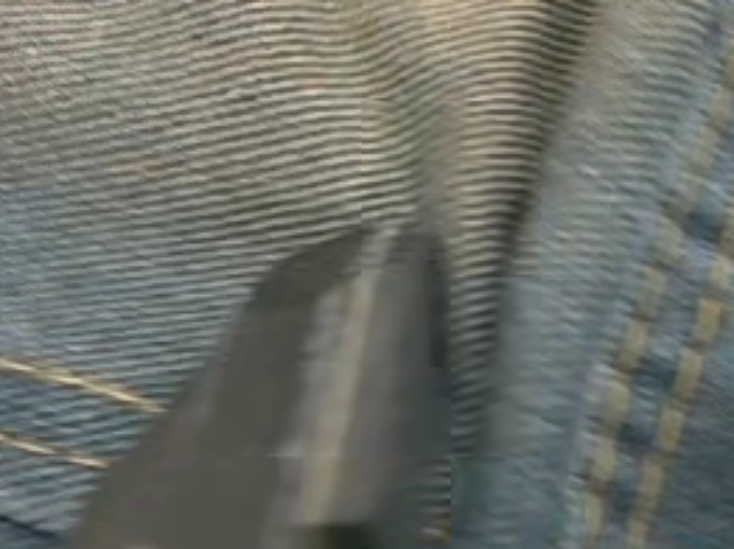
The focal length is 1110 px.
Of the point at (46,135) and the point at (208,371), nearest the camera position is the point at (208,371).
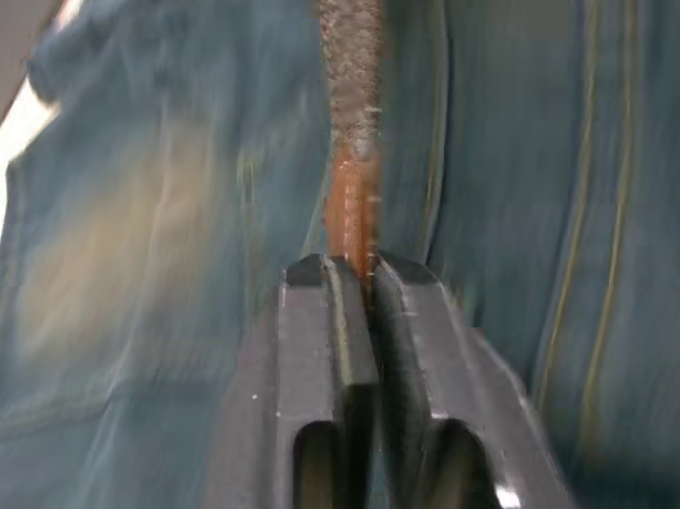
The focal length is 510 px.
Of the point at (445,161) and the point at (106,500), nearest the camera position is the point at (445,161).
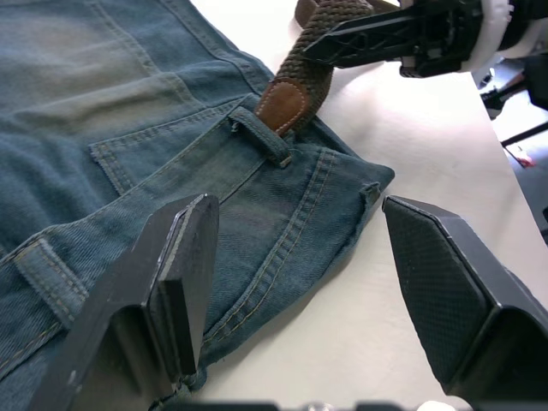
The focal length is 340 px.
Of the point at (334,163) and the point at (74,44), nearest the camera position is the point at (334,163).
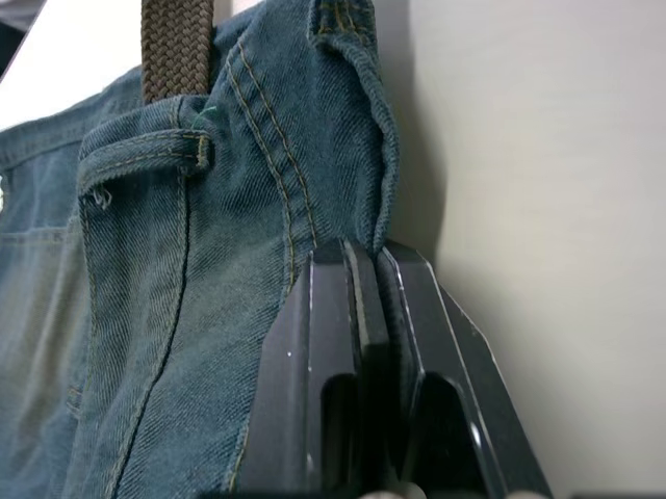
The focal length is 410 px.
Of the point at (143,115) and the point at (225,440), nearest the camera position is the point at (225,440).
